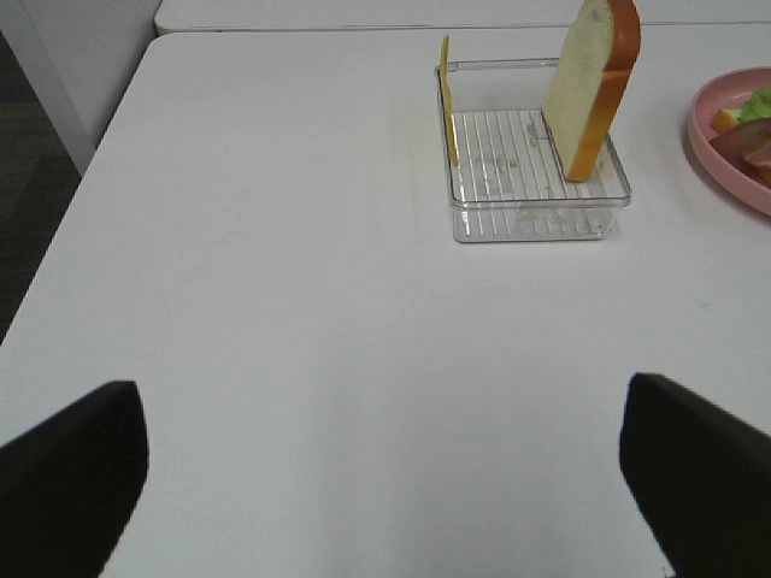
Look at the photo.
Determine the left-right offset of the slice located at (600, 48) from the fingertips. [inches] Positive means left.

-6.6

For the hand to aim right at the slice located at (600, 48), up or down according to its camera?

up

Quick check: fingertips to the slice located at (600, 48), along the approach axis, how far? [inches]

14.7

